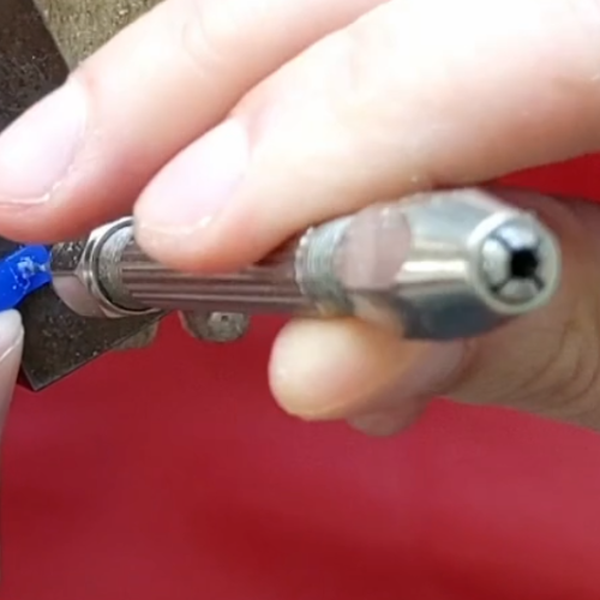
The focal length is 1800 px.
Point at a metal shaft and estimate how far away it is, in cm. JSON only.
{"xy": [348, 268], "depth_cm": 22.4}
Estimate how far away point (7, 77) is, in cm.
33.6
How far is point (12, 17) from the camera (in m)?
0.33
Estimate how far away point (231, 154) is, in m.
0.25
